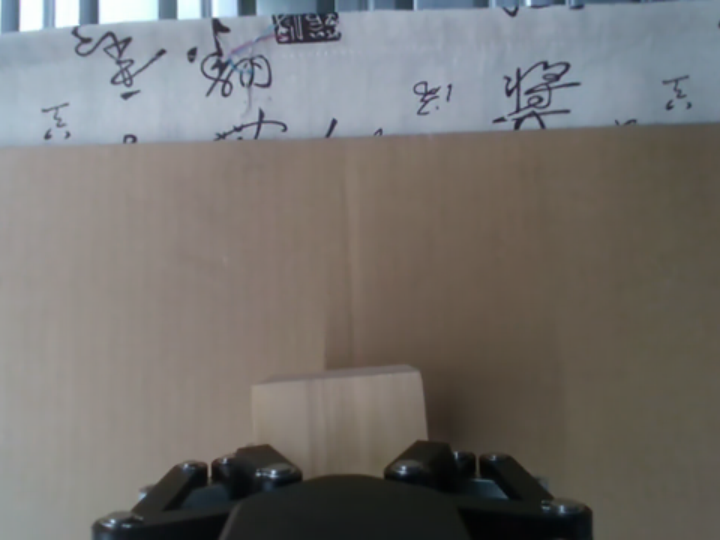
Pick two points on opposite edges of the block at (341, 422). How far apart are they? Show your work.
True size ~ 4.8 cm
Edges: (253, 429), (425, 417)
Size in pixels = sqrt((425 - 253)**2 + (429 - 417)**2) = 172 px
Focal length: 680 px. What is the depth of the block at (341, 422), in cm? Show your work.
Distance from the camera = focal length * true size / size in pixels = 680 * 4.8 / 172 = 19.0 cm
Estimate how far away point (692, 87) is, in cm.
33.4
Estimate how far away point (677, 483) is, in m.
0.31
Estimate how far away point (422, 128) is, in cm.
33.4
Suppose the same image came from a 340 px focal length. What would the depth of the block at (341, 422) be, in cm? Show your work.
Distance from the camera = focal length * true size / size in pixels = 340 * 4.8 / 172 = 9.5 cm
